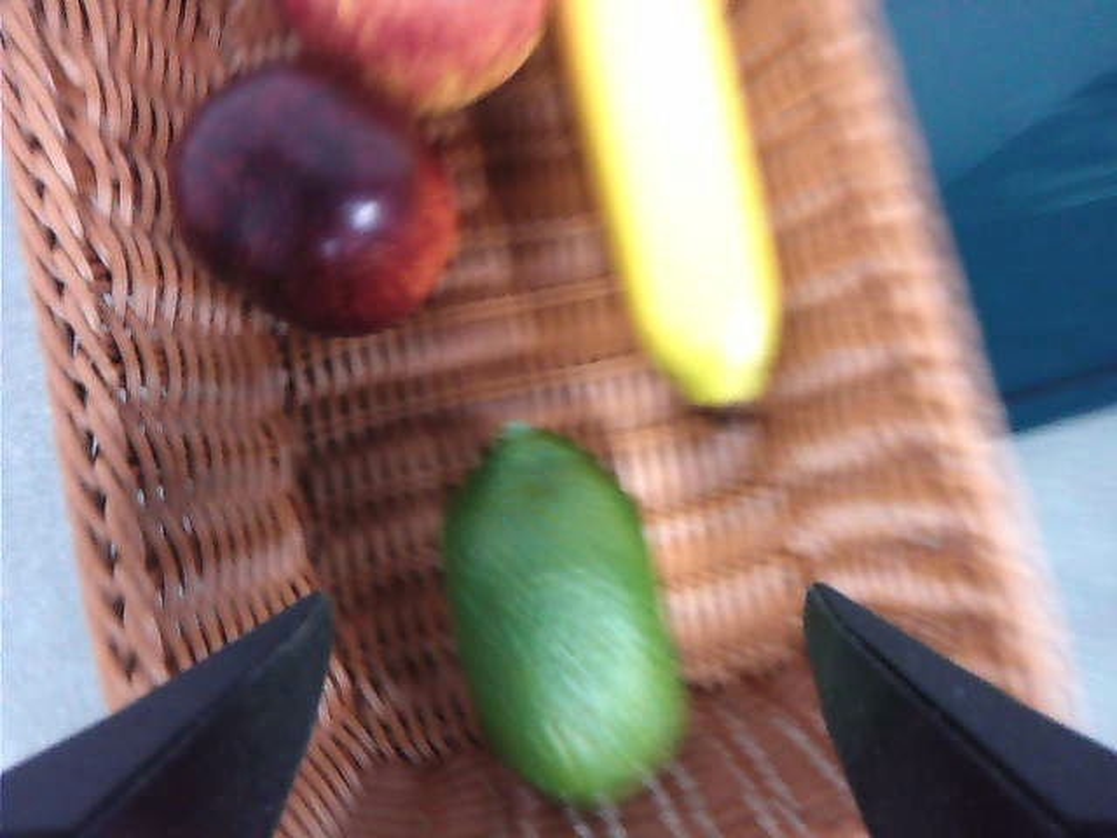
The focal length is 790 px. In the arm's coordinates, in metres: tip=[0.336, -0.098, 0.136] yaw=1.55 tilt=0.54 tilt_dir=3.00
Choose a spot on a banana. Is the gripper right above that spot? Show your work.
Banana: pixel (650, 61)
Spot straight below the gripper: (558, 595)
Gap right in the picture ≈ 0.023 m
Gap up in the picture ≈ 0.133 m
Picture right, in the arm's axes = (cos(yaw), sin(yaw)) = (cos(1.55), sin(1.55)) = (0.021, 1.000)
Picture up, in the arm's axes = (-sin(yaw), cos(yaw)) = (-1.000, 0.021)
Move = gap right × picture right + gap up × picture up = 0.023 × (0.021, 1.000) + 0.133 × (-1.000, 0.021) = (-0.133, 0.026) m
New position = tip + move = (0.336, -0.098) + (-0.133, 0.026) = (0.203, -0.072) m
Distance to move = √((-0.133)² + 0.026²) = 0.136 m
Lined up (within 0.02 m)? 0.136 ≥ 0.02, so no
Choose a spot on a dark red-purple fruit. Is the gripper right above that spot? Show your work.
Dark red-purple fruit: pixel (311, 199)
Spot straight below the gripper: (558, 595)
Gap right in the picture ≈ -0.055 m
Gap up in the picture ≈ 0.086 m
Picture right, in the arm's axes = (cos(yaw), sin(yaw)) = (cos(1.55), sin(1.55)) = (0.021, 1.000)
Picture up, in the arm's axes = (-sin(yaw), cos(yaw)) = (-1.000, 0.021)
Move = gap right × picture right + gap up × picture up = -0.055 × (0.021, 1.000) + 0.086 × (-1.000, 0.021) = (-0.087, -0.053) m
New position = tip + move = (0.336, -0.098) + (-0.087, -0.053) = (0.249, -0.151) m
Distance to move = √((-0.087)² + (-0.053)²) = 0.102 m
Lined up (within 0.02 m)? 0.102 ≥ 0.02, so no
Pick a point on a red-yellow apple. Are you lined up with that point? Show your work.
Red-yellow apple: pixel (437, 53)
Spot straight below the gripper: (558, 595)
Gap right in the picture ≈ -0.029 m
Gap up in the picture ≈ 0.123 m
Picture right, in the arm's axes = (cos(yaw), sin(yaw)) = (cos(1.55), sin(1.55)) = (0.021, 1.000)
Picture up, in the arm's axes = (-sin(yaw), cos(yaw)) = (-1.000, 0.021)
Move = gap right × picture right + gap up × picture up = -0.029 × (0.021, 1.000) + 0.123 × (-1.000, 0.021) = (-0.124, -0.026) m
New position = tip + move = (0.336, -0.098) + (-0.124, -0.026) = (0.212, -0.124) m
Distance to move = √((-0.124)² + (-0.026)²) = 0.127 m
Lined up (within 0.02 m)? 0.127 ≥ 0.02, so no
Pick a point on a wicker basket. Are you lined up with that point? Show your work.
Wicker basket: pixel (253, 463)
Spot straight below the gripper: (558, 595)
Gap right in the picture ≈ -0.078 m
Gap up in the picture ≈ 0.032 m
Picture right, in the arm's axes = (cos(yaw), sin(yaw)) = (cos(1.55), sin(1.55)) = (0.021, 1.000)
Picture up, in the arm's axes = (-sin(yaw), cos(yaw)) = (-1.000, 0.021)
Move = gap right × picture right + gap up × picture up = -0.078 × (0.021, 1.000) + 0.032 × (-1.000, 0.021) = (-0.034, -0.077) m
New position = tip + move = (0.336, -0.098) + (-0.034, -0.077) = (0.302, -0.175) m
Distance to move = √((-0.034)² + (-0.077)²) = 0.084 m
Lined up (within 0.02 m)? 0.084 ≥ 0.02, so no
